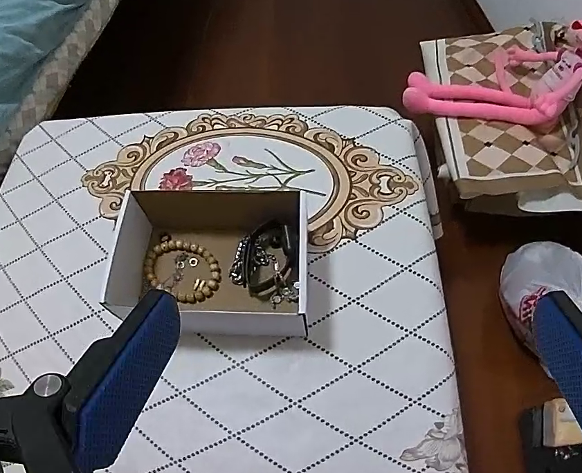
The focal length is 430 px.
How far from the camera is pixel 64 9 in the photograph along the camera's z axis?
62.5 cm

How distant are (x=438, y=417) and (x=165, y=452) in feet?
0.806

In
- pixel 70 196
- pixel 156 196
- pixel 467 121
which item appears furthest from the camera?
pixel 467 121

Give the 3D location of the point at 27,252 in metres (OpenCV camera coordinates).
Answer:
(-0.326, 0.031, 0.454)

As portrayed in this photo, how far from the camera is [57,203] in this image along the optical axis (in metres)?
0.486

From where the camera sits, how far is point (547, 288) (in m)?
0.668

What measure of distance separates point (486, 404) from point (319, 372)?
21.17 inches

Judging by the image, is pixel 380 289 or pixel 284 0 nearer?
pixel 380 289

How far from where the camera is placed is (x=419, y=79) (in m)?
0.827

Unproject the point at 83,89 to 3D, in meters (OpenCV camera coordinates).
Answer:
(-0.714, -0.457, 1.253)

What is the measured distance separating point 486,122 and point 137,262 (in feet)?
2.351

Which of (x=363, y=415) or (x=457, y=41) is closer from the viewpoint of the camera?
(x=363, y=415)

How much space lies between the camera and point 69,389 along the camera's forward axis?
76 mm

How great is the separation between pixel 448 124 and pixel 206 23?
1.005m

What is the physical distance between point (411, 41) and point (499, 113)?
623 mm

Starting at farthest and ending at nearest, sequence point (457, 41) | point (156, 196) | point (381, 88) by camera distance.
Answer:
point (381, 88)
point (457, 41)
point (156, 196)

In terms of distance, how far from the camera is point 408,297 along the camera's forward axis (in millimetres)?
402

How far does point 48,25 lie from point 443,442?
81.4 cm

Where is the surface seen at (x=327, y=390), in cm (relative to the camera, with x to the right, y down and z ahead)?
(2.9, 13.9, 36.6)

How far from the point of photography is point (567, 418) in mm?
610

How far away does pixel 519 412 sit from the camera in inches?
27.83

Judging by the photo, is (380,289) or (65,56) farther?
(65,56)

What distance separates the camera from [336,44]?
1269 mm
